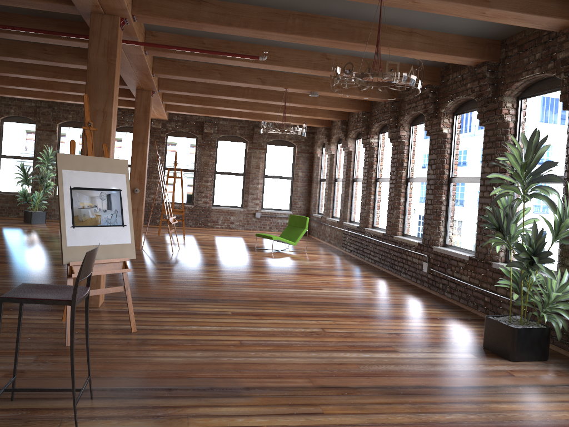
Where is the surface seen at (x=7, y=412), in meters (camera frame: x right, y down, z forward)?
(-1.60, 1.28, 2.84)

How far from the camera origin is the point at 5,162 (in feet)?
44.7

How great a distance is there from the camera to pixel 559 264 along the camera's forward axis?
16.2ft

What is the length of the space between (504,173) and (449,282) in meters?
1.79

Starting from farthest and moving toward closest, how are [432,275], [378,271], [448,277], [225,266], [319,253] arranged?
[319,253] → [378,271] → [225,266] → [432,275] → [448,277]

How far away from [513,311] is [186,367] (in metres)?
3.76

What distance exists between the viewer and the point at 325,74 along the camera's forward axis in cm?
732

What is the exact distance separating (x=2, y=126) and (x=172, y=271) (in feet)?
29.8

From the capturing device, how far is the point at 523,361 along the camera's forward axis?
4.43m

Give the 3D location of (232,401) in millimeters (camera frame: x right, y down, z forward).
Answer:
(-337, 1366, 3189)

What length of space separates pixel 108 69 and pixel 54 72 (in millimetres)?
4763

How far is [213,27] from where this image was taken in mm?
5469

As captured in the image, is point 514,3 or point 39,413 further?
point 514,3

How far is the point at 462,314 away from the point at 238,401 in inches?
151

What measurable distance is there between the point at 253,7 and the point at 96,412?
4.26 m

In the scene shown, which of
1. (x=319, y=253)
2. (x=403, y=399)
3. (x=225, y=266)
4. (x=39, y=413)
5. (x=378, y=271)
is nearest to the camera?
(x=39, y=413)

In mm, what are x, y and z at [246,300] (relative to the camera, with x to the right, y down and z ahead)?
(-458, 1339, 6008)

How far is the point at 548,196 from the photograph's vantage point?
422 cm

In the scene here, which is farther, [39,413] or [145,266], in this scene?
[145,266]

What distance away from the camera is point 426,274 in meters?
7.54

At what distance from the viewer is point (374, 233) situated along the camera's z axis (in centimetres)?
971

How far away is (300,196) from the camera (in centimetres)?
1507

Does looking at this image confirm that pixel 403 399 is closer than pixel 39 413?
No
